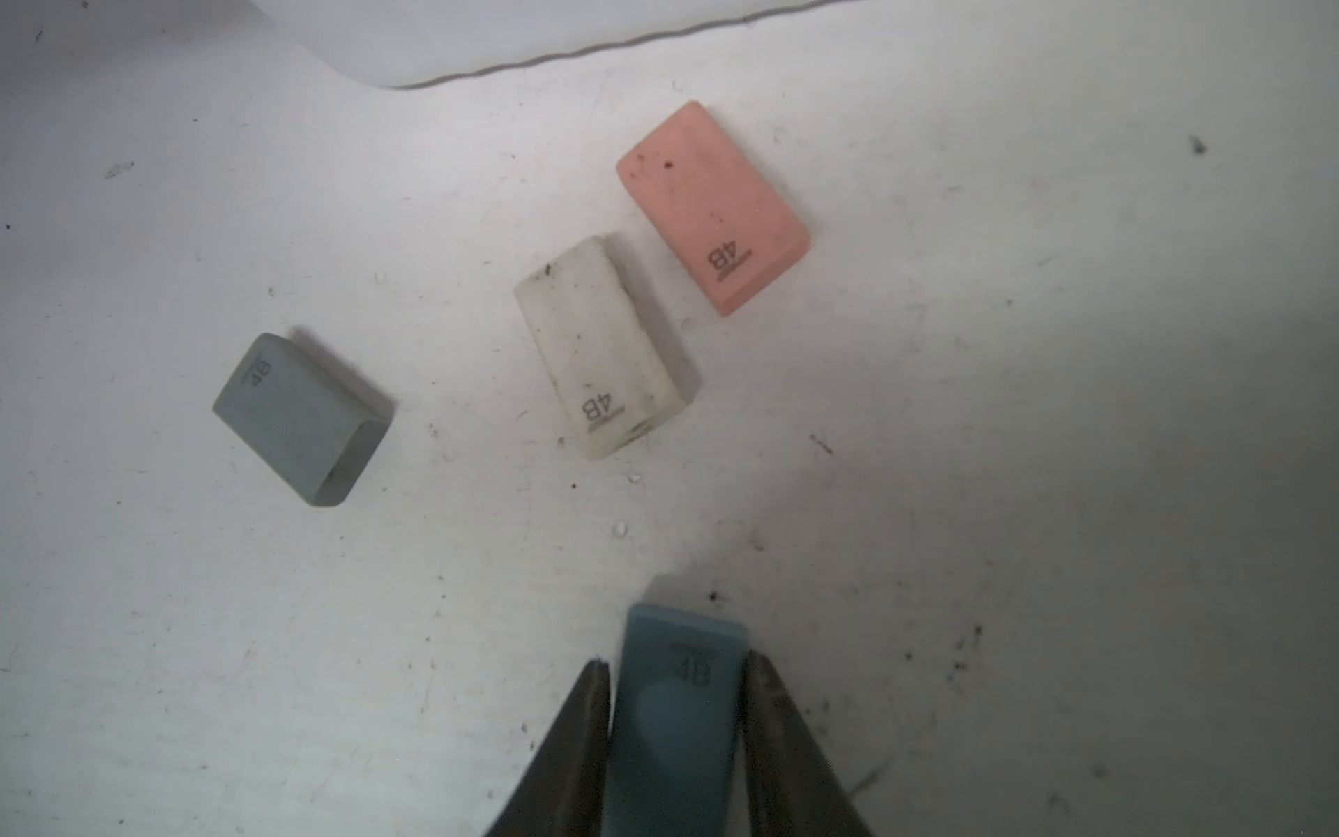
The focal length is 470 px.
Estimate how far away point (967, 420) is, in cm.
9.8
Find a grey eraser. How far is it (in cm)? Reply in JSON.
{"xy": [304, 420], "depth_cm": 12.0}
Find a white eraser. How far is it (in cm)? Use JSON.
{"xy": [602, 347], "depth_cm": 10.7}
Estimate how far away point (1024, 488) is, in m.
0.09
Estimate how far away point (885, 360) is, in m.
0.10
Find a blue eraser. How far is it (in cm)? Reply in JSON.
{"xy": [674, 731], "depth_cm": 8.9}
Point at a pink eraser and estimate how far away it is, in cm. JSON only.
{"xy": [713, 206], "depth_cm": 10.7}
